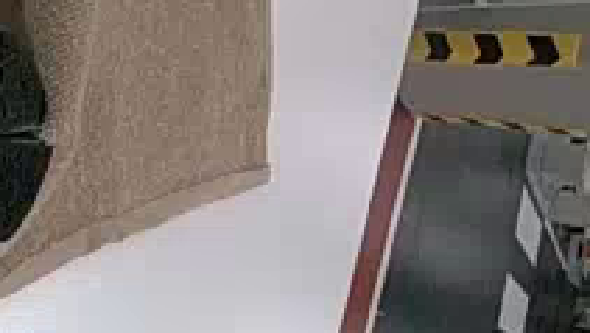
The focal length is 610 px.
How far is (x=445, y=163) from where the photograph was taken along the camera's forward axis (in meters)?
4.015

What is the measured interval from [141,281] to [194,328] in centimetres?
6.8

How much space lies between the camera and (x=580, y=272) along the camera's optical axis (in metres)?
12.179

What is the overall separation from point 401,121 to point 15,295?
9.614ft

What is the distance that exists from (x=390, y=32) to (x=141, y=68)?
358 millimetres

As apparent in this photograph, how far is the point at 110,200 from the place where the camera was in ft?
1.020

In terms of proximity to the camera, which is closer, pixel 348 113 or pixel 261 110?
pixel 261 110

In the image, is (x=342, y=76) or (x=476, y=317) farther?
(x=476, y=317)

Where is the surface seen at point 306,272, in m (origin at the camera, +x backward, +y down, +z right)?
(-0.532, 0.091, 0.008)

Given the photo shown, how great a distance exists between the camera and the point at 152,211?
0.341m

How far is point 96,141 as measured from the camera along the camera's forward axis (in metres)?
0.298

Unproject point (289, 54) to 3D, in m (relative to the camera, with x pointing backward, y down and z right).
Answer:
(-0.455, -0.085, -0.005)

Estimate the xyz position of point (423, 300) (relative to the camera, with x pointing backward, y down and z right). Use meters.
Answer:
(-3.999, 0.854, 0.813)

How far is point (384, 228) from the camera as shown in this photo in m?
3.121

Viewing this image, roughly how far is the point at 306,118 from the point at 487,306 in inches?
230.96

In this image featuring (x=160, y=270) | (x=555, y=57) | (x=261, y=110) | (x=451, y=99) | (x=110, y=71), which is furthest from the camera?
(x=451, y=99)

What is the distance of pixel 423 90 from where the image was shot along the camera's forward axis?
282.7 centimetres

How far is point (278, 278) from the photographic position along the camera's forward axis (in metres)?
0.490

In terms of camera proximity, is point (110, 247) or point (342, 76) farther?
point (342, 76)

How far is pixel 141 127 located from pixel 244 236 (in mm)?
143

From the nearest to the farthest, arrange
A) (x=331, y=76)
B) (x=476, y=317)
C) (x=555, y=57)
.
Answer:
(x=331, y=76)
(x=555, y=57)
(x=476, y=317)

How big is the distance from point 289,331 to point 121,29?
0.311 m

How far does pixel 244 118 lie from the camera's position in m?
0.410
